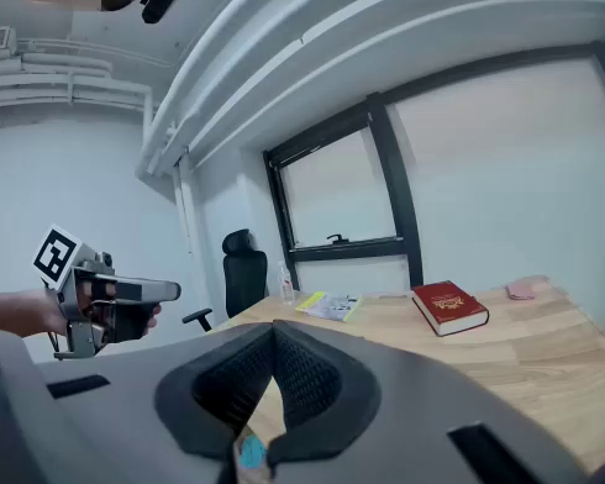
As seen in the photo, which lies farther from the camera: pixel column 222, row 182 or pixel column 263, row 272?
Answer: pixel column 222, row 182
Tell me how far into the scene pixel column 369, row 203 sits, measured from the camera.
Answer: 1.18 meters
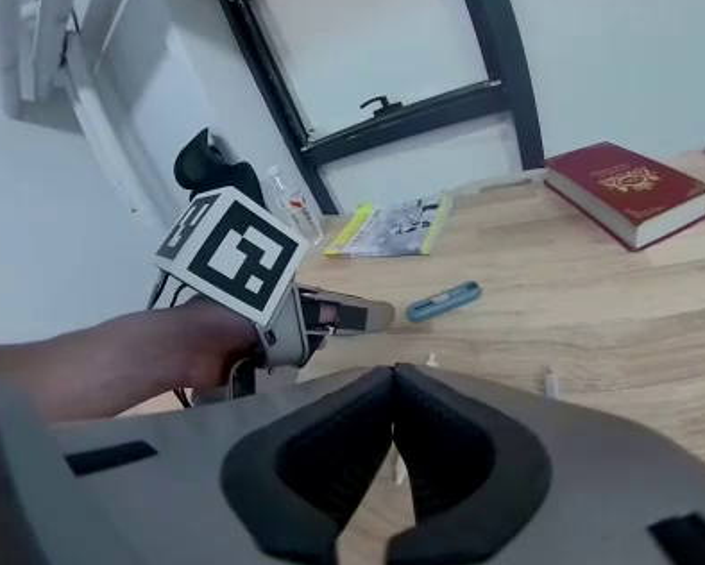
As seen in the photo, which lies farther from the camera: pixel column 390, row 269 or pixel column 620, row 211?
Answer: pixel column 390, row 269
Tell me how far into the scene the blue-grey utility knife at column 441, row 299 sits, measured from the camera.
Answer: 0.36 meters
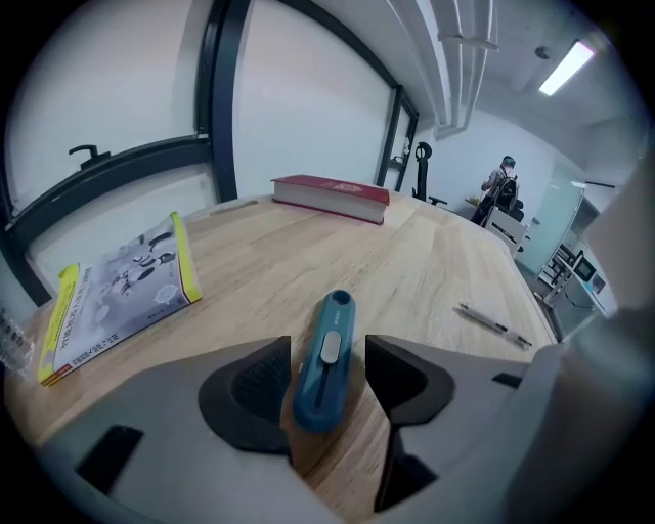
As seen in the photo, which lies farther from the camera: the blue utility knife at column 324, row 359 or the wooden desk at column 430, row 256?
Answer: the wooden desk
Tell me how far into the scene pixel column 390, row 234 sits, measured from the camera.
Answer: 0.28 meters
